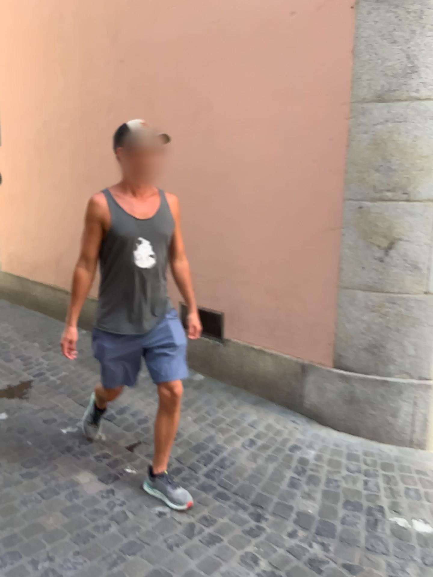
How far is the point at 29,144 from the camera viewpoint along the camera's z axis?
192 inches

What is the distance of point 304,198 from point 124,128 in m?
1.21

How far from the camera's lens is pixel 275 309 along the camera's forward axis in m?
3.19

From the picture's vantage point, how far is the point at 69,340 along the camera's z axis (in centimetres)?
229

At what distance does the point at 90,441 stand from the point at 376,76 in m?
2.61

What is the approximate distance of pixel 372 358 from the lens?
2.85 metres

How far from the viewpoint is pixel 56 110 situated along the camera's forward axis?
15.0ft

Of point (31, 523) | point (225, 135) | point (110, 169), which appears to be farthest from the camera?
point (110, 169)

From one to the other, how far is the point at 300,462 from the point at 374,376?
666 millimetres

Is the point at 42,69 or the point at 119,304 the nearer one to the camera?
the point at 119,304

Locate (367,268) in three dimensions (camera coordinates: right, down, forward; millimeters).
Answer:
(851, -105, 2754)

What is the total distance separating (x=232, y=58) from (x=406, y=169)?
134 centimetres

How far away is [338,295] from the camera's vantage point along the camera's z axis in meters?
2.88

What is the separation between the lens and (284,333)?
10.4ft

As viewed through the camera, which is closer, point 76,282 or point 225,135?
point 76,282

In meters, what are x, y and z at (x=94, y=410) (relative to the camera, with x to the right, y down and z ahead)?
(-0.74, 0.74, 2.92)

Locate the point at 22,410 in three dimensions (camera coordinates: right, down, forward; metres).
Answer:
(-1.32, 0.84, 3.30)

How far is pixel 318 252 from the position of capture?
9.57 feet

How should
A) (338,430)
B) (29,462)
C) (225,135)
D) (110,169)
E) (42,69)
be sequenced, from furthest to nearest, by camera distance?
(42,69), (110,169), (225,135), (338,430), (29,462)

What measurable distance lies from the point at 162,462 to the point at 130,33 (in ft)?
10.2

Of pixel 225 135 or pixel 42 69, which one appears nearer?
pixel 225 135

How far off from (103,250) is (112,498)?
1214 millimetres

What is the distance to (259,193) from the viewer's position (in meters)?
3.13
